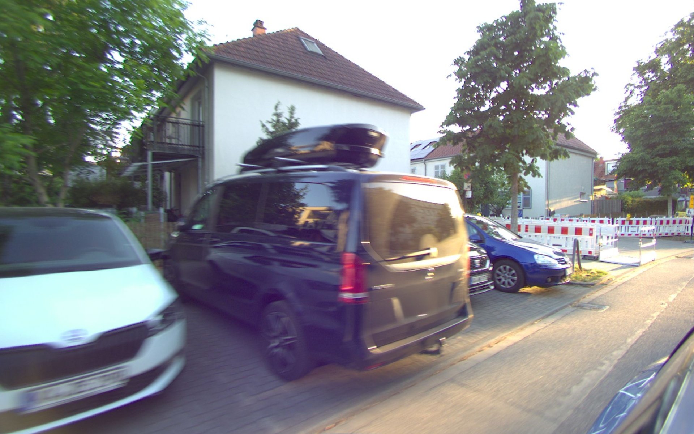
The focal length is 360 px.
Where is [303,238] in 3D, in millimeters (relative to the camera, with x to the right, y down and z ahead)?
(-333, 212, 3108)

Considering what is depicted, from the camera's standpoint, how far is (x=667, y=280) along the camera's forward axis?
8.20 meters

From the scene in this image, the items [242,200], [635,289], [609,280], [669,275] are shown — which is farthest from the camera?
[669,275]

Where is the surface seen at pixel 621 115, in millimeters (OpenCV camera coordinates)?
(25116, -8442, 32296)

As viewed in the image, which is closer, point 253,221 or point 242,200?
point 253,221

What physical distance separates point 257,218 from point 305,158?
844 mm

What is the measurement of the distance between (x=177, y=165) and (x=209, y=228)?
1143 cm

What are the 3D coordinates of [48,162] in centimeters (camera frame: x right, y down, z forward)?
(-844, -139, 1029)

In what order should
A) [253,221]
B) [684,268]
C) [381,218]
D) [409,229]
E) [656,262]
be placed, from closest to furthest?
[381,218] → [409,229] → [253,221] → [684,268] → [656,262]

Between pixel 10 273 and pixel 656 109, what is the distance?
26.4 meters

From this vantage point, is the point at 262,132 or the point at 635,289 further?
the point at 262,132

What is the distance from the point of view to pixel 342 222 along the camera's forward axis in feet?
9.15

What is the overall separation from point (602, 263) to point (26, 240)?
13110 mm

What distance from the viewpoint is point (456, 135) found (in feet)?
33.3

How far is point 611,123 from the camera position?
3262 cm

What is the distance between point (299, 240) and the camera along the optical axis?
3.10m

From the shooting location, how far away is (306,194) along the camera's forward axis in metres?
3.16

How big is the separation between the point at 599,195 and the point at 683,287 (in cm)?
2934

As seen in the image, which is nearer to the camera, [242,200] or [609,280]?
[242,200]

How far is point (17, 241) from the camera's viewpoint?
14.4 ft

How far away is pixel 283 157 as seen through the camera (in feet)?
12.6

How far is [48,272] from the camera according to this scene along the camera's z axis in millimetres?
2816

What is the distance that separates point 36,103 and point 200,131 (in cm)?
440
